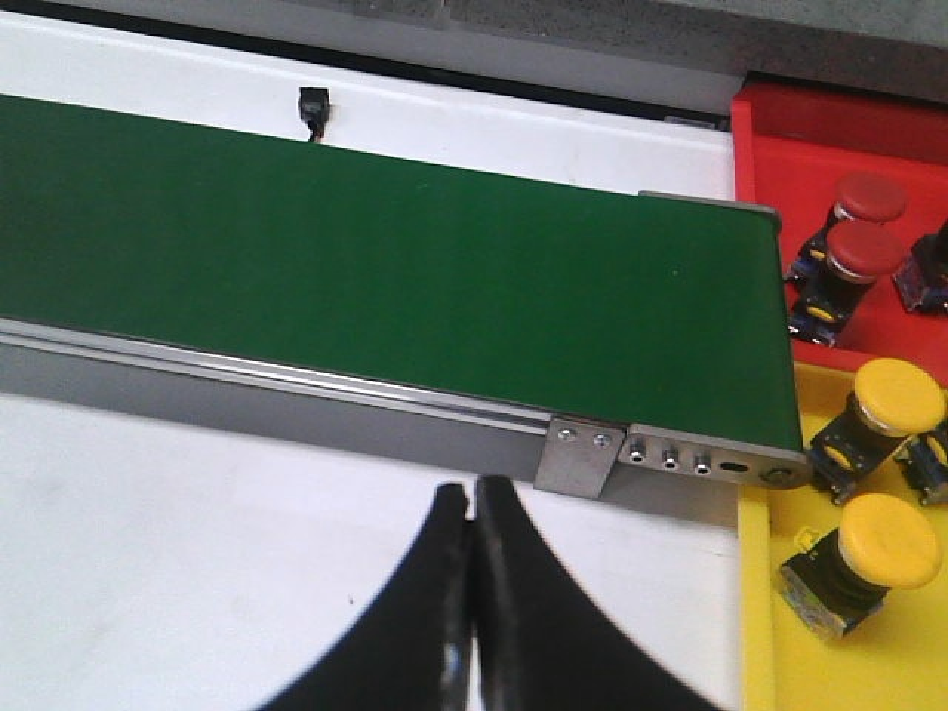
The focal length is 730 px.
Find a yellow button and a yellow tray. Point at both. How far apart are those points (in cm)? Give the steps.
Yellow button: at (890, 547), depth ≈ 27.8 cm
Yellow tray: at (890, 662), depth ≈ 32.7 cm
Offset in the image plane ≈ 7.1 cm
Depth offset = 32.7 - 27.8 = 4.9 cm
Distance = √(offset in the image plane² + depth offset²) = √(7.1² + 4.9²) = 8.6 cm
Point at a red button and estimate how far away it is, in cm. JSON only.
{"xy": [867, 196], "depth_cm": 40.2}
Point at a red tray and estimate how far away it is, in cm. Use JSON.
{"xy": [802, 139], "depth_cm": 54.5}
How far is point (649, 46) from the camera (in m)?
0.509
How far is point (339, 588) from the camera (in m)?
0.336
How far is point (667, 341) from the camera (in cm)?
34.4
